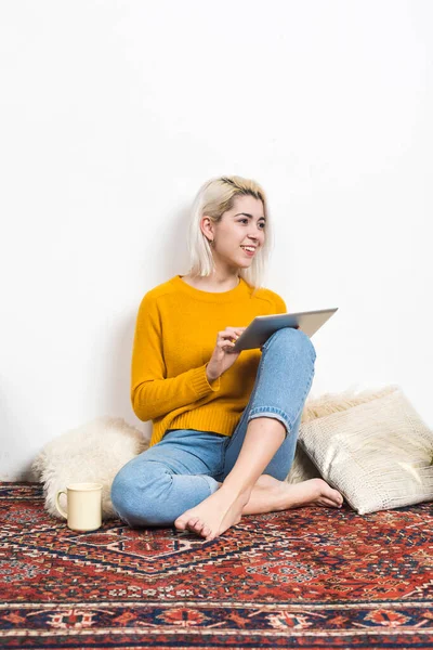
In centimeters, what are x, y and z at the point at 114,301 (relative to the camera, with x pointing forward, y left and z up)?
(235, 31, 7)

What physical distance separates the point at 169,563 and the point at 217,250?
94cm

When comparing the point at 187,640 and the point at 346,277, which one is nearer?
the point at 187,640

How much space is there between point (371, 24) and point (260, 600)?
72.2 inches

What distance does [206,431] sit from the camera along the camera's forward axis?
2.00m

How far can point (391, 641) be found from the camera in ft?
3.63

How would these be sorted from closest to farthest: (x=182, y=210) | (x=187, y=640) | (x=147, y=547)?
(x=187, y=640) → (x=147, y=547) → (x=182, y=210)

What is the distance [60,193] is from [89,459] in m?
0.80

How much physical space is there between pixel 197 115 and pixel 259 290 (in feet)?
1.90

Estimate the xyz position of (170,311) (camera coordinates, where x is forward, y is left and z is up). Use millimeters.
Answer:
(2096, 124, 36)

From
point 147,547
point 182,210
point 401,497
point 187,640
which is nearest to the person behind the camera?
point 187,640

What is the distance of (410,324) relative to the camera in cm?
246

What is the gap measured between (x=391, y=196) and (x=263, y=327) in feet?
2.91

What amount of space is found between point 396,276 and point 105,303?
911 mm

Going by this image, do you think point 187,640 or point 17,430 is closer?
point 187,640

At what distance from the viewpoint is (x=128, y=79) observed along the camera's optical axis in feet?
7.60

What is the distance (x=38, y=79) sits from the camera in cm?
229

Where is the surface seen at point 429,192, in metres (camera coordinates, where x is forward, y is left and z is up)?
(2.46, -0.67, 0.42)

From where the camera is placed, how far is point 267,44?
236 centimetres

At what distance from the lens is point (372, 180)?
95.6 inches

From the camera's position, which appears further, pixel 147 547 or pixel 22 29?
pixel 22 29

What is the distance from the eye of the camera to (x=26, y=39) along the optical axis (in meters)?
2.27

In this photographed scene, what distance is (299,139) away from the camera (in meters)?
2.39
